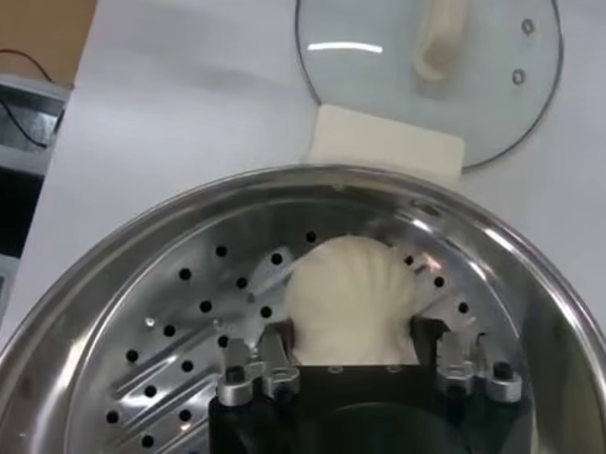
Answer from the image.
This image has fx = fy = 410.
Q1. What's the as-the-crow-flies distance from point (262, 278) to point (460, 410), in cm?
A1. Approximately 13.8 cm.

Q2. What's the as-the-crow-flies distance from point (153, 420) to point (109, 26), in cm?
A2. Approximately 36.9 cm.

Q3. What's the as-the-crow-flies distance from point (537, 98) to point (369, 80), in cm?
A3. Approximately 18.1 cm.

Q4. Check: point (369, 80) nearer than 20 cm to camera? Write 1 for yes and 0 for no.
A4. 0

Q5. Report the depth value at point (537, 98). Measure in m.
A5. Approximately 0.411 m.

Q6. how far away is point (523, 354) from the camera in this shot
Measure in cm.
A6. About 24.5 cm.

